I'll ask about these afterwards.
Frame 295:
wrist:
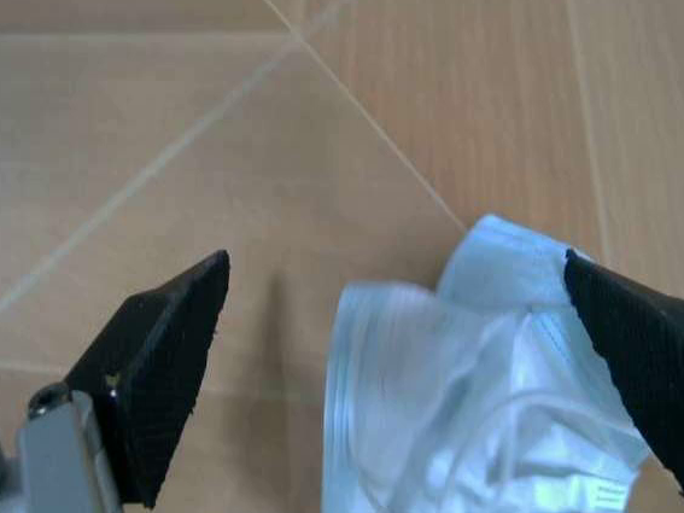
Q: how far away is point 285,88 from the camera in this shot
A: 19.1 cm
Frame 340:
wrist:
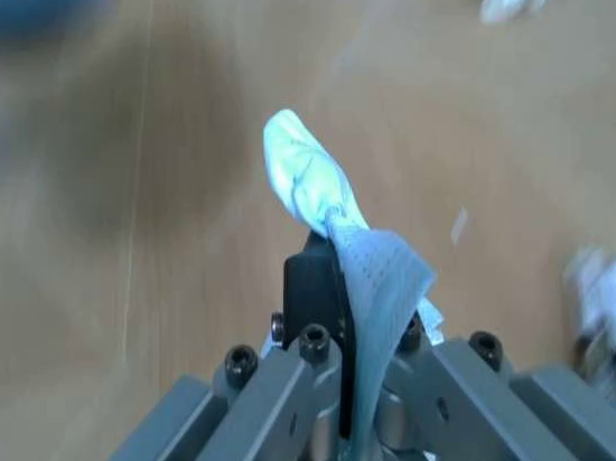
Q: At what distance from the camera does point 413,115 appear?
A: 39.8 cm
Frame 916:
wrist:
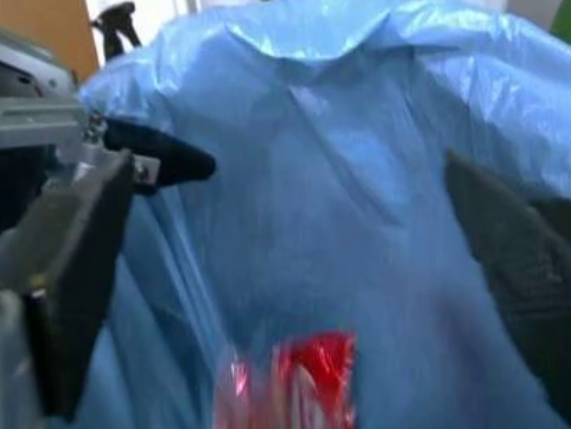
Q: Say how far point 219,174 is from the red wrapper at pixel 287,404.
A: 12.2 cm
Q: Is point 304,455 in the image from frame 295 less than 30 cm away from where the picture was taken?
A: yes
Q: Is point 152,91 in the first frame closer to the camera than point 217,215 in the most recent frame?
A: yes
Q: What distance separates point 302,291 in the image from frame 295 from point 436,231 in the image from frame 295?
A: 5.8 cm
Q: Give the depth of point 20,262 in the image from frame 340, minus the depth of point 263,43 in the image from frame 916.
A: 18.0 cm
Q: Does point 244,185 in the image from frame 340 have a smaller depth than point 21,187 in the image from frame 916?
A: no
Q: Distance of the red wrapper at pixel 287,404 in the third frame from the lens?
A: 28.1 cm
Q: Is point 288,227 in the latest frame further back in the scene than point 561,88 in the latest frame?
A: yes
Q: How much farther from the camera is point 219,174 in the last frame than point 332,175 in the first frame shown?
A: 4.9 cm
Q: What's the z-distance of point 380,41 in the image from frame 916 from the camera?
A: 16.1 cm
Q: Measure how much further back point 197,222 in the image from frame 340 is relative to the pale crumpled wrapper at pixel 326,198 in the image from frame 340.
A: 21.3 cm
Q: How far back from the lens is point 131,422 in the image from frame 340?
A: 27.3 cm
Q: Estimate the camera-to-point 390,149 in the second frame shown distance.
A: 37.8 cm
